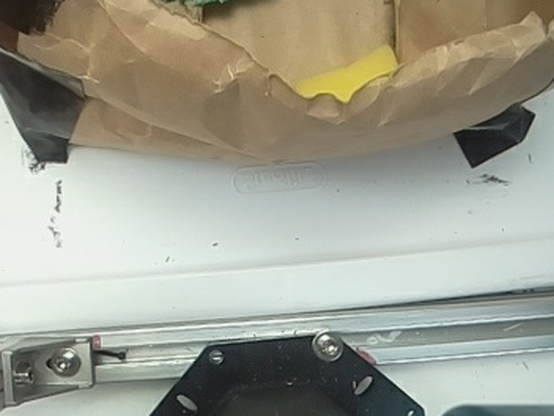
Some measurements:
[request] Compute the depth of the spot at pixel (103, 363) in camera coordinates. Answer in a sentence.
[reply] The spot at pixel (103, 363) is at a depth of 0.277 meters.
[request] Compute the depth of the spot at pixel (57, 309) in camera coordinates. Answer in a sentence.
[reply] The spot at pixel (57, 309) is at a depth of 0.278 meters.
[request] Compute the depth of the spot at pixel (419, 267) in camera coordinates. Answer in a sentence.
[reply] The spot at pixel (419, 267) is at a depth of 0.293 meters.
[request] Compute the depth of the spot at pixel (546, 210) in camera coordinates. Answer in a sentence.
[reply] The spot at pixel (546, 210) is at a depth of 0.305 meters.
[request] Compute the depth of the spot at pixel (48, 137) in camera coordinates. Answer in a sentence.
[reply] The spot at pixel (48, 137) is at a depth of 0.268 meters.
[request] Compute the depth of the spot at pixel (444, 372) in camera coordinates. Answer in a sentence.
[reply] The spot at pixel (444, 372) is at a depth of 0.293 meters.
